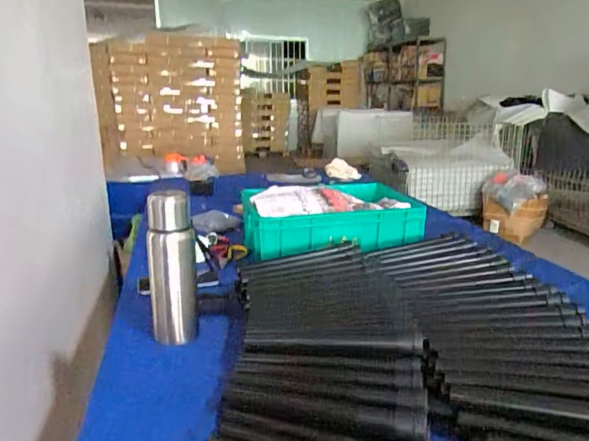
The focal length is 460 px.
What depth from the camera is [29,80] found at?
3.997ft

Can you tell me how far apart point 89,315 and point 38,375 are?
352 millimetres

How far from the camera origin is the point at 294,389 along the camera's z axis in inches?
22.82

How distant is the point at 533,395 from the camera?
50.4cm

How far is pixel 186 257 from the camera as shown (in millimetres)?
771

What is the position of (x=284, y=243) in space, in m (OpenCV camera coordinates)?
(-0.020, 0.049, 1.012)

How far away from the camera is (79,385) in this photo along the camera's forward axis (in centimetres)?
148.2

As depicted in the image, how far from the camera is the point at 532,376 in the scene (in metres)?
0.54

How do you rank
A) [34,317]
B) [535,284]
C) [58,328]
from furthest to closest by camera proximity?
[58,328] → [34,317] → [535,284]

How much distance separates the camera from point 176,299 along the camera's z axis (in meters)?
0.77

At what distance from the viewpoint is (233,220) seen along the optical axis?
1343mm

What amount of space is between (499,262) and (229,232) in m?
0.70

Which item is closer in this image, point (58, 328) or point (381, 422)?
point (381, 422)

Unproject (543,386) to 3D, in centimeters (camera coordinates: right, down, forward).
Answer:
(29.0, 19.3, 51.9)

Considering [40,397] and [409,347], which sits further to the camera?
[40,397]

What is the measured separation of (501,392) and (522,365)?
0.07m

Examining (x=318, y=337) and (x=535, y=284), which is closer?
(x=318, y=337)

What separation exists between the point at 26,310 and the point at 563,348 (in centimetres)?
126.3

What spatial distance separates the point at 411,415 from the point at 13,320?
3.503 feet

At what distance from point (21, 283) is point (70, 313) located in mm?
418

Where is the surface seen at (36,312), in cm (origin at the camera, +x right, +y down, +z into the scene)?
(-71.4, 25.6, 134.9)

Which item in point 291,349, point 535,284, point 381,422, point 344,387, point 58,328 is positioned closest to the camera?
point 381,422

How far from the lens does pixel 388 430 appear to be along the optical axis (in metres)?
0.50
